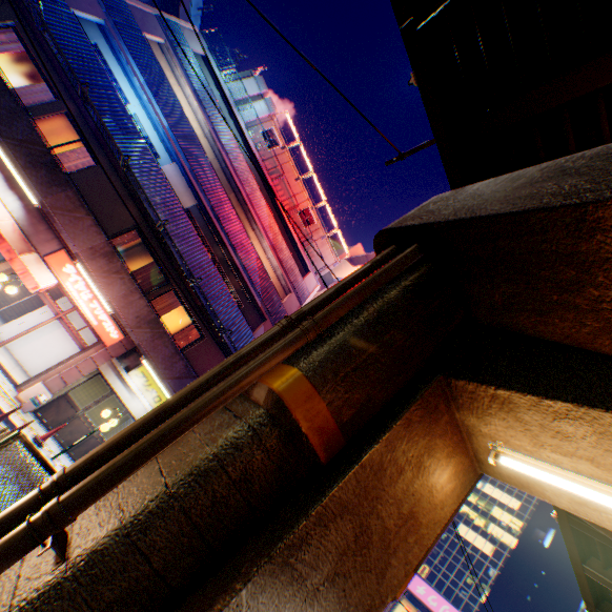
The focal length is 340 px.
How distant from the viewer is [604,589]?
855 cm

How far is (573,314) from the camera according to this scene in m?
3.09

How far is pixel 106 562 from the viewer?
249 cm

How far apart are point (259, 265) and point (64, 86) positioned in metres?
11.0

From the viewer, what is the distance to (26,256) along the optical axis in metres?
12.1

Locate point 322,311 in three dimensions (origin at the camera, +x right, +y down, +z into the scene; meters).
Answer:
(0.19, 0.07, 3.87)

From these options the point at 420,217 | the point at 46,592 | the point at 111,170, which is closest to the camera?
the point at 46,592

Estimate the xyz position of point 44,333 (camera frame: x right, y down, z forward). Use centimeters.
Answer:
(-1187, 127, 1536)

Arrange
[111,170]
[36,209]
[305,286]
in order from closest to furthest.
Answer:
[36,209], [111,170], [305,286]

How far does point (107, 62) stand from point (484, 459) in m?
20.7

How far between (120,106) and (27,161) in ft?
14.2

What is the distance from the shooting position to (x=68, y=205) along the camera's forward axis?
1221 cm

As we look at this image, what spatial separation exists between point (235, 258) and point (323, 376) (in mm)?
15077

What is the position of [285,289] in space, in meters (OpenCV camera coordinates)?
(-1.37, -1.09, 22.65)

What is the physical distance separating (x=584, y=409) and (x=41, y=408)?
16100mm

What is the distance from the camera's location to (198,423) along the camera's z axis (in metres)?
3.10

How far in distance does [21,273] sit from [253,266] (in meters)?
9.92

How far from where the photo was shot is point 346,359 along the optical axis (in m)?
3.56

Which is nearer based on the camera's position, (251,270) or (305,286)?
(251,270)

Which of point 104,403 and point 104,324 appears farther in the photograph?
point 104,403

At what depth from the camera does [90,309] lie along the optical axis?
44.1 feet

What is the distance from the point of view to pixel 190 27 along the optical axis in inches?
780

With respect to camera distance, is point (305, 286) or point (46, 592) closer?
point (46, 592)
